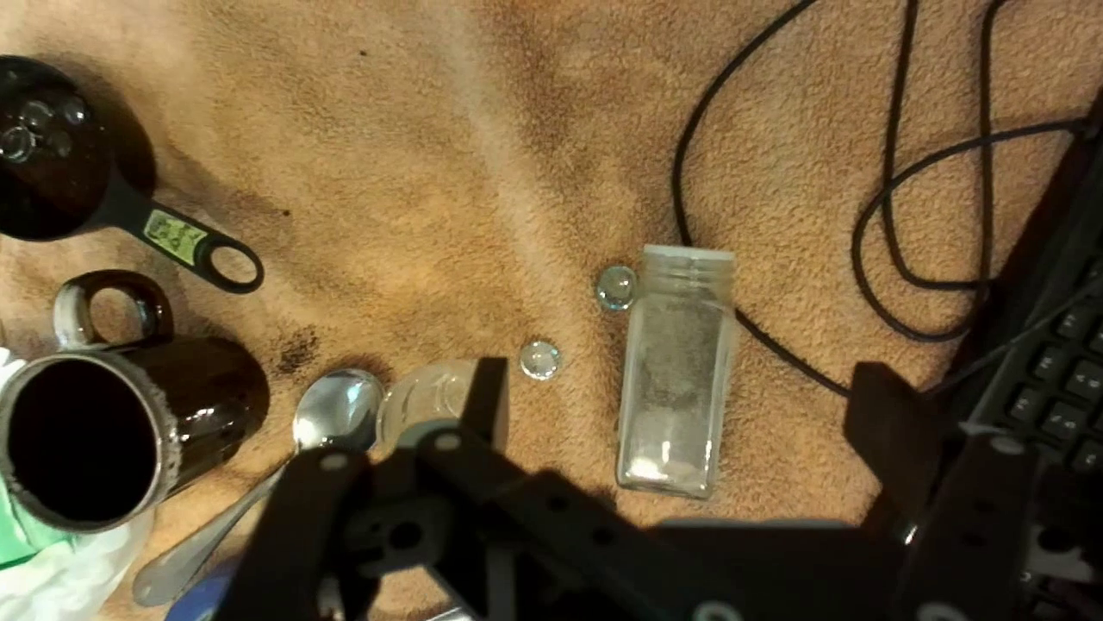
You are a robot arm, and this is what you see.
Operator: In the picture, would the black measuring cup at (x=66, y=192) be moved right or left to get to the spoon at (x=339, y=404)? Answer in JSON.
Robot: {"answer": "right"}
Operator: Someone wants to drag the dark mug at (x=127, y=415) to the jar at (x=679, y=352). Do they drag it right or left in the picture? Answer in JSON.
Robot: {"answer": "right"}
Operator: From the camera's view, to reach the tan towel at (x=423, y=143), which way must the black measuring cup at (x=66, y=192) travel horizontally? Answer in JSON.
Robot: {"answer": "right"}
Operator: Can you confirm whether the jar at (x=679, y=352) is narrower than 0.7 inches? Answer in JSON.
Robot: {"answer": false}
